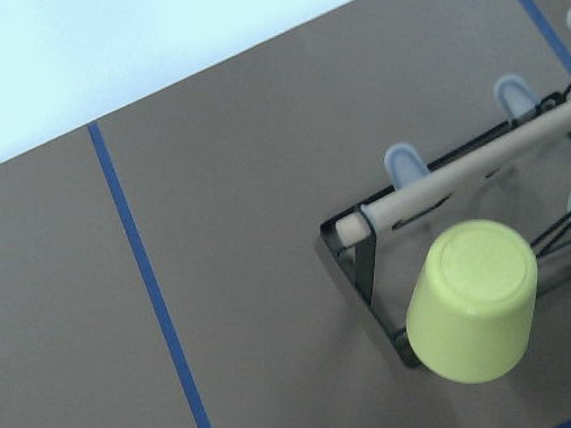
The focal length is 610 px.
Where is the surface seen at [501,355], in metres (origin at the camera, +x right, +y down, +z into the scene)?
(0.124, 0.081, 0.346)

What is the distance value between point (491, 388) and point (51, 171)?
41.6 cm

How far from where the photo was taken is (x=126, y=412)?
1.546 ft

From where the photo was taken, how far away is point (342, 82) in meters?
0.552

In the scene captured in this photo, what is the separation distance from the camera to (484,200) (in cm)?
49.8

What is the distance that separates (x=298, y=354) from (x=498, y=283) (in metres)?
0.203

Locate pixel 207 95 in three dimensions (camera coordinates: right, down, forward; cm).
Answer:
(-7.2, -10.8, 56.1)

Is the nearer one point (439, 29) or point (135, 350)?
point (135, 350)

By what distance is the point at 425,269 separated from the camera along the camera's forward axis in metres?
0.331

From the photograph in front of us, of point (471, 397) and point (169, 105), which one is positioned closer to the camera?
point (471, 397)

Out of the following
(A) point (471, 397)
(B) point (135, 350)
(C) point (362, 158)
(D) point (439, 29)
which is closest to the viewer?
(A) point (471, 397)

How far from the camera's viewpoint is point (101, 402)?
18.73 inches

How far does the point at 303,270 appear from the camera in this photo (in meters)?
0.495

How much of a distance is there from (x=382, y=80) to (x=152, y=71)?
27.9 centimetres

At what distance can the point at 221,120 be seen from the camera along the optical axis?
55.0 centimetres

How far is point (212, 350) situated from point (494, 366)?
0.222 metres

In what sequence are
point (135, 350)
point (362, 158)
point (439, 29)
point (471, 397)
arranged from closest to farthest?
point (471, 397) < point (135, 350) < point (362, 158) < point (439, 29)

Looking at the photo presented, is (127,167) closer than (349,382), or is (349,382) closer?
(349,382)

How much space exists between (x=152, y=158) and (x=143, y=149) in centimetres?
1.3

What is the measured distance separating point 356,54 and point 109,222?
26.8cm

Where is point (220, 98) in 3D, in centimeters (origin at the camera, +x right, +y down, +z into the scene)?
(-6.0, -10.5, 55.8)

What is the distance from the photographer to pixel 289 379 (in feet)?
1.533

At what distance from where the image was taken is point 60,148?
55.7 cm
